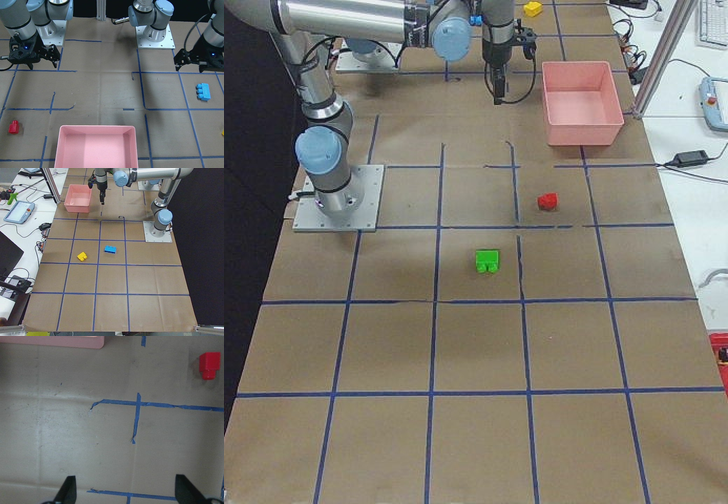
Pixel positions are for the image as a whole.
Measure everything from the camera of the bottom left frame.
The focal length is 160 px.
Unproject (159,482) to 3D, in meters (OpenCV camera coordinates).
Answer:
(0.123, 0.162, 0.425)

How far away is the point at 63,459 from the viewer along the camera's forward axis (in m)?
0.43

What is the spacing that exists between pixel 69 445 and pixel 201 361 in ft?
1.24

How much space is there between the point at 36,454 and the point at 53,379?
202mm

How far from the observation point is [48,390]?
40.8cm

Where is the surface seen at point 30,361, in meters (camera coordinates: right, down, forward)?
(-0.203, -0.145, 0.401)

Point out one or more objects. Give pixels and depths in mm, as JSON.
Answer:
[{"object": "red brick", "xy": [209, 364], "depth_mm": 351}]

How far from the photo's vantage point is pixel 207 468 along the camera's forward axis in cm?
41.5

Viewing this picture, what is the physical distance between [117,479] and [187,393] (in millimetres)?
278

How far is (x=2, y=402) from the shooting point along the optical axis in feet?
1.37

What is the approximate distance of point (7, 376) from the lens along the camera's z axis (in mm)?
408

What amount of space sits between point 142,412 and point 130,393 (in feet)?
0.18

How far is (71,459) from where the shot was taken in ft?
1.41

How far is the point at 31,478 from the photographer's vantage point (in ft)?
1.45

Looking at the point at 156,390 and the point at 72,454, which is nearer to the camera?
the point at 156,390

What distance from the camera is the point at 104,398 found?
1.327ft

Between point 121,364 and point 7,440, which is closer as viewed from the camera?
point 121,364
